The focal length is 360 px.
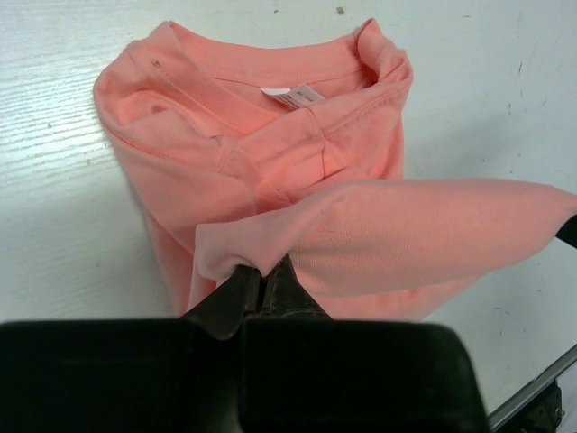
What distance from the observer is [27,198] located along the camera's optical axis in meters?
0.201

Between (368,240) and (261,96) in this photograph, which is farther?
(261,96)

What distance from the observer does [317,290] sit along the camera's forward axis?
156mm

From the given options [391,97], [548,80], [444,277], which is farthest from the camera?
[548,80]

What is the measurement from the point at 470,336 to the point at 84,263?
1.314 feet

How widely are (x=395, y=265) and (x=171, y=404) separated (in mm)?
131

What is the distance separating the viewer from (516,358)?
45.3 cm

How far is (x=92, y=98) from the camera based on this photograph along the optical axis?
208 millimetres

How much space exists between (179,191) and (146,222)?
3.5cm

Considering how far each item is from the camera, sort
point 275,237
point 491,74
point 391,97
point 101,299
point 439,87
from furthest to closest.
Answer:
point 491,74 → point 439,87 → point 391,97 → point 101,299 → point 275,237

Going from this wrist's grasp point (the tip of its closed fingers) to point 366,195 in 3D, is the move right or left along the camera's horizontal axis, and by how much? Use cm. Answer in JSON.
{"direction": "right", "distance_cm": 4.0}

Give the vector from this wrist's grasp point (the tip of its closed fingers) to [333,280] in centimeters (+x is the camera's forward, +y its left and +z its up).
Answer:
(0.5, -2.8, -0.9)

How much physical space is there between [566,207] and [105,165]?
0.253 m

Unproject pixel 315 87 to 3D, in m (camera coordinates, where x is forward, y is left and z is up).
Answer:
(0.269, -0.026, 0.100)

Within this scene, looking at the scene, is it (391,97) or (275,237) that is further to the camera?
(391,97)

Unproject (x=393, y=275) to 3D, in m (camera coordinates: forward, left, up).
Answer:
(0.156, -0.050, -0.025)

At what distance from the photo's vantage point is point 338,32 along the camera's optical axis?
0.275 metres

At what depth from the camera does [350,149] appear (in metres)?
0.274

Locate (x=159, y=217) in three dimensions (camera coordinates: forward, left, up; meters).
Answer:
(0.216, 0.075, 0.001)

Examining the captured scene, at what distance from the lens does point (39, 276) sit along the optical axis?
0.209 meters

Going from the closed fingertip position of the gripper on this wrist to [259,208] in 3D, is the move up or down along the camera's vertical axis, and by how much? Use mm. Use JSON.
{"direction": "up", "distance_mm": 24}

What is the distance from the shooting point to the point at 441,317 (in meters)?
0.376

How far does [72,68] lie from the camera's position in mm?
202

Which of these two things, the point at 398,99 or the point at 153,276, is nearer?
the point at 153,276

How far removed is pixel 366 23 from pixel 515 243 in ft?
0.671

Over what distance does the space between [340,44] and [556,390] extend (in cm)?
56.8

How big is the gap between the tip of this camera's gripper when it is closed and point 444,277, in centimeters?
8.4
